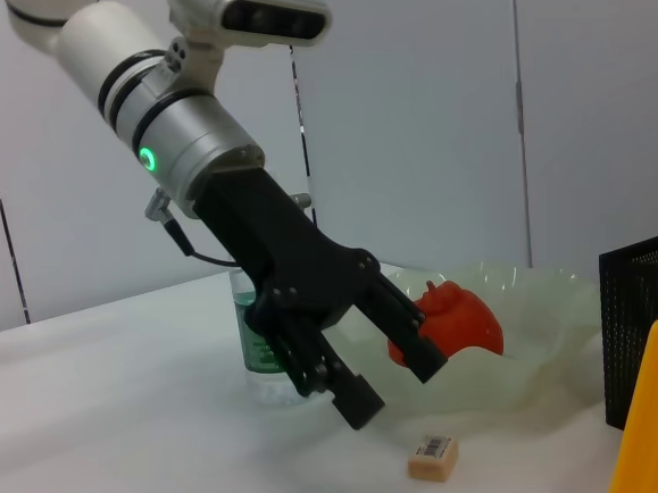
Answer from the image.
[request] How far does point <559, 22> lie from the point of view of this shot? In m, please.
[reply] ~0.580 m
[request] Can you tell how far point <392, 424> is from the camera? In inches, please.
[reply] ~18.6 in
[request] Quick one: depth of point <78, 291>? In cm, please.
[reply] ~88.3 cm
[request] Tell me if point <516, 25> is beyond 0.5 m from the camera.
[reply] yes
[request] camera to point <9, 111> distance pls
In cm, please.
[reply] ~81.3 cm
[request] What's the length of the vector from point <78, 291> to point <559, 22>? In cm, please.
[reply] ~64.3 cm
